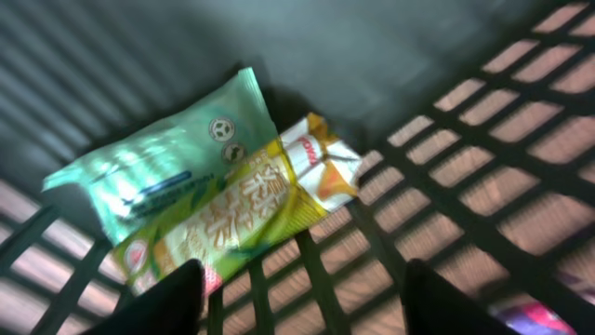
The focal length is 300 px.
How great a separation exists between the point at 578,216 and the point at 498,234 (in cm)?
2.5

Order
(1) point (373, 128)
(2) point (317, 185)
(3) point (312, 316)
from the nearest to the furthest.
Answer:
(3) point (312, 316)
(2) point (317, 185)
(1) point (373, 128)

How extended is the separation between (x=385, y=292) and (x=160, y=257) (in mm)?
107

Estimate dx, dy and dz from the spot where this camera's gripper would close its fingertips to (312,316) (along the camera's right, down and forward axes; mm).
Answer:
(7, 35, 45)

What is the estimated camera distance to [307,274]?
160 mm

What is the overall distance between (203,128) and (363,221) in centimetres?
10.3

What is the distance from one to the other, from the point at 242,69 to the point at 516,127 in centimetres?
15.0

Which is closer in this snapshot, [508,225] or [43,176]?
[508,225]

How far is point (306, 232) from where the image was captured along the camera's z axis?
0.596 ft

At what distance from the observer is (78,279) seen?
0.542 feet

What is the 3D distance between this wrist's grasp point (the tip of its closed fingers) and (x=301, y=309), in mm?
62

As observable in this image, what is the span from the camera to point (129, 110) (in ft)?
0.589

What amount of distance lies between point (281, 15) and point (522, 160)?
0.476ft

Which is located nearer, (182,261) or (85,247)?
(182,261)

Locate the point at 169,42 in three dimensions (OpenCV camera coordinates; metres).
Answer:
(-0.073, -0.072, 0.170)

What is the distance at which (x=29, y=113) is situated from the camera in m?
0.171

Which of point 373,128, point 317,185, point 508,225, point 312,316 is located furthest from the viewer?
point 373,128

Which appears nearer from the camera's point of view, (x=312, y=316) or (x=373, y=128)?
(x=312, y=316)

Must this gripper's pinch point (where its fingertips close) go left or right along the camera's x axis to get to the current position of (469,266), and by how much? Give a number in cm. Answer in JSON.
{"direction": "right", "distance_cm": 6.7}

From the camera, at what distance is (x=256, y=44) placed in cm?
17.8

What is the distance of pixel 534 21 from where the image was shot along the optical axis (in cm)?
18.4

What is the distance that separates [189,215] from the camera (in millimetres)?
150

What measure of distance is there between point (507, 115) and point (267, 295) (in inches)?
6.19

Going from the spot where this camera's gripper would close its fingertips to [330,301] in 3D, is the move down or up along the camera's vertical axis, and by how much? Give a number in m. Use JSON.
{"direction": "down", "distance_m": 0.028}

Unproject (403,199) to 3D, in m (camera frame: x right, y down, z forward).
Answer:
(0.054, 0.016, 0.158)

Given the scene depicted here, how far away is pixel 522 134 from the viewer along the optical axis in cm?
14.1

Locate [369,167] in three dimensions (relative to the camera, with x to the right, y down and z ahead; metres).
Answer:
(0.044, -0.001, 0.189)
